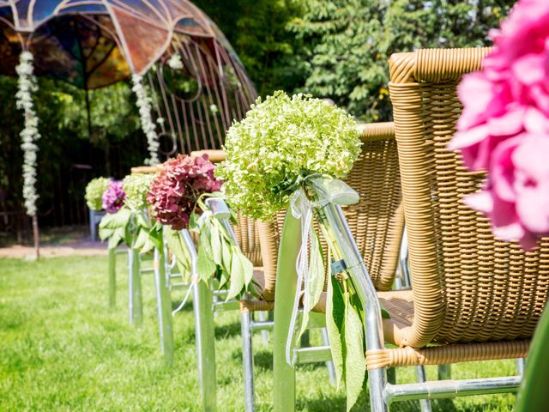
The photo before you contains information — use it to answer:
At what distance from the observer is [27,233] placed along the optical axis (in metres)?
10.9

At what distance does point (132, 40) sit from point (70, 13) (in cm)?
87

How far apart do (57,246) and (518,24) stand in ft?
33.8

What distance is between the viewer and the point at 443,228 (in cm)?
109

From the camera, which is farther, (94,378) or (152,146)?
(152,146)

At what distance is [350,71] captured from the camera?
476 inches

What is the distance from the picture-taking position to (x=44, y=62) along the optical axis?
1014 centimetres

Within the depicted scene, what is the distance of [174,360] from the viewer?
305 cm

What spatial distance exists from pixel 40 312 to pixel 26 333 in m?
0.74

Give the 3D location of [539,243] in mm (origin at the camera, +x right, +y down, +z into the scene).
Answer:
(442, 62, 1108)

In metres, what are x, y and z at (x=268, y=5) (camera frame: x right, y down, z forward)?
(-0.13, -3.98, 13.17)

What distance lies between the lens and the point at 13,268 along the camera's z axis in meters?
7.24

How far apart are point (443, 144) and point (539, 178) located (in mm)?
711

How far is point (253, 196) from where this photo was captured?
127 cm

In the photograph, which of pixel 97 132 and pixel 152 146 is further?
pixel 97 132

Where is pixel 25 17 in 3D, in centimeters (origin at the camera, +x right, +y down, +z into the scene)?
(-302, -228, 805)

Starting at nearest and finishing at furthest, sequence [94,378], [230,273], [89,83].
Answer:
[230,273], [94,378], [89,83]

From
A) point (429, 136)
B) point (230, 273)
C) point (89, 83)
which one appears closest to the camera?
point (429, 136)

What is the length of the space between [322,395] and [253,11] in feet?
38.0

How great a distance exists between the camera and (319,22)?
12.7m

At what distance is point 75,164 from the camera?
516 inches

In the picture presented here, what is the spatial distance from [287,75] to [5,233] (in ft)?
19.4
